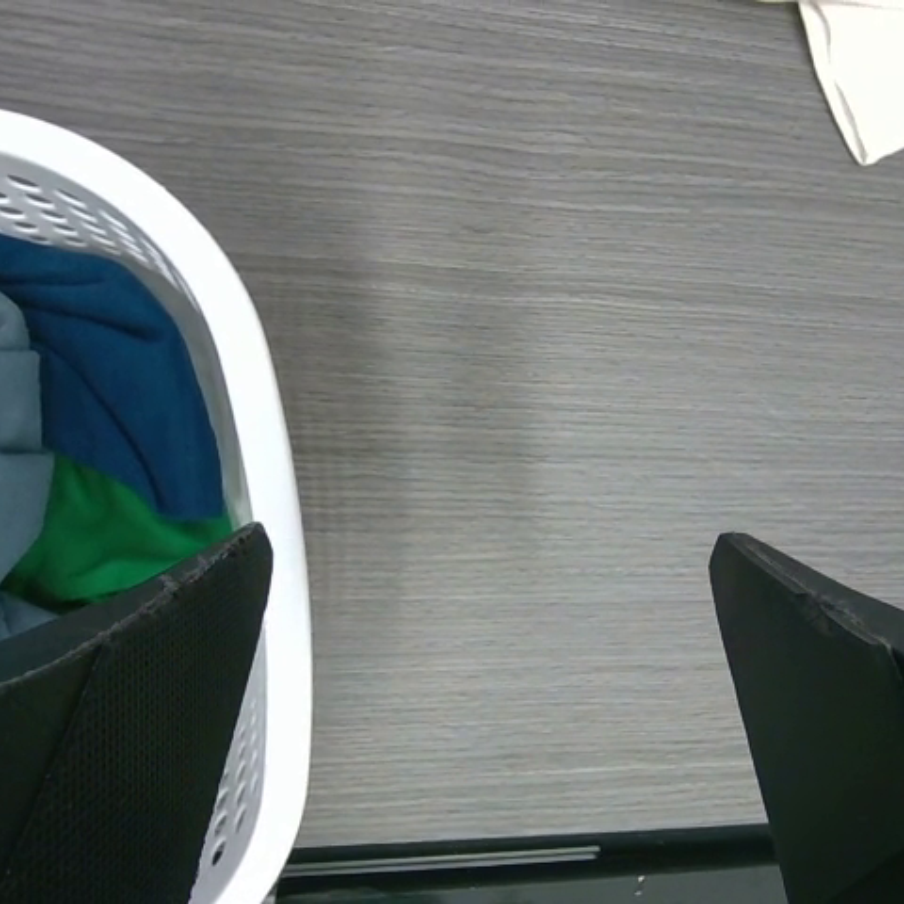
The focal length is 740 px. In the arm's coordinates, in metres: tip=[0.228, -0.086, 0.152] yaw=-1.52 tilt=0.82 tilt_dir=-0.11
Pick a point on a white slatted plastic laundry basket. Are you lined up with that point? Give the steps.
White slatted plastic laundry basket: at (12, 174)
Spot straight below the gripper: (438, 478)
Error right in the picture ≈ -0.113 m
Error up in the picture ≈ 0.086 m
Picture right, in the arm's axes = (cos(yaw), sin(yaw)) = (cos(-1.52), sin(-1.52)) = (0.051, -0.999)
Picture up, in the arm's axes = (-sin(yaw), cos(yaw)) = (0.999, 0.051)
Move = error right × picture right + error up × picture up = -0.113 × (0.051, -0.999) + 0.086 × (0.999, 0.051) = (0.080, 0.117) m
New position = tip + move = (0.228, -0.086) + (0.080, 0.117) = (0.308, 0.031) m
Distance to move = √(0.080² + 0.117²) = 0.142 m
Lined up (within 0.02 m)? 0.142 ≥ 0.02, so no
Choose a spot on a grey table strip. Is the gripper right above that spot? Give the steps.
Grey table strip: at (597, 311)
Spot straight below the gripper: (438, 478)
Error right in the picture ≈ 0.062 m
Error up in the picture ≈ 0.064 m
Picture right, in the arm's axes = (cos(yaw), sin(yaw)) = (cos(-1.52), sin(-1.52)) = (0.051, -0.999)
Picture up, in the arm's axes = (-sin(yaw), cos(yaw)) = (0.999, 0.051)
Move = error right × picture right + error up × picture up = 0.062 × (0.051, -0.999) + 0.064 × (0.999, 0.051) = (0.067, -0.059) m
New position = tip + move = (0.228, -0.086) + (0.067, -0.059) = (0.295, -0.145) m
Distance to move = √(0.067² + (-0.059)²) = 0.089 m
Lined up (within 0.02 m)? 0.089 ≥ 0.02, so no
